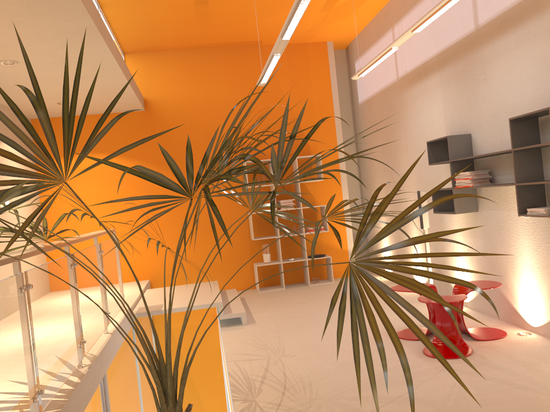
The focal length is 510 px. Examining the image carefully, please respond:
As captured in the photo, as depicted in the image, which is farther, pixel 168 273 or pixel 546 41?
pixel 168 273

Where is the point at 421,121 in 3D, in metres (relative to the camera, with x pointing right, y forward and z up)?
(1.78, 6.21, 1.03)

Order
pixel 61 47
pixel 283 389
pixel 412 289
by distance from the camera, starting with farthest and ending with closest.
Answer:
pixel 61 47 > pixel 283 389 > pixel 412 289

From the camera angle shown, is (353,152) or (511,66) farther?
(353,152)

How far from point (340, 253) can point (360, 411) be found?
17.0 feet

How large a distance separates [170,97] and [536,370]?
6258mm

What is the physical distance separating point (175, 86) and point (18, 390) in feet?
20.4

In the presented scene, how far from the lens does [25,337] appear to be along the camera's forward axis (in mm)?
2542

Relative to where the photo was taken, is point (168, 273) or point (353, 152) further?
point (353, 152)

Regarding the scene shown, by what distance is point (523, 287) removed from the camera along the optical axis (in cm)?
454

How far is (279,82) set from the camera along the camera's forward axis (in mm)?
8217

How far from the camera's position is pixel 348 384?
3724mm

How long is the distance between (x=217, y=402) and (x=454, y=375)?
7.06m

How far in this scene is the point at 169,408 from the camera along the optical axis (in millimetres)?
2731

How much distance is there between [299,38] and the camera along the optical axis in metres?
8.02

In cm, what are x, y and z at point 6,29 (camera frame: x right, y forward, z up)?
(-213, 408, 140)

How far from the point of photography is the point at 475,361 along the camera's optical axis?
3.91m

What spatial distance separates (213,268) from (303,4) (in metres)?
5.08

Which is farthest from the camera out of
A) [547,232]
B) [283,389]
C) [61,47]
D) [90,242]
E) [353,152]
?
[353,152]

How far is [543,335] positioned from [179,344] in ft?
10.6

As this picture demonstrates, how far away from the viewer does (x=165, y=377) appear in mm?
2739

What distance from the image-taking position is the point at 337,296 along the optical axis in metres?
2.05

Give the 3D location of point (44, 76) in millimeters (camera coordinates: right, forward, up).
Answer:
(-2458, 5503, 1384)
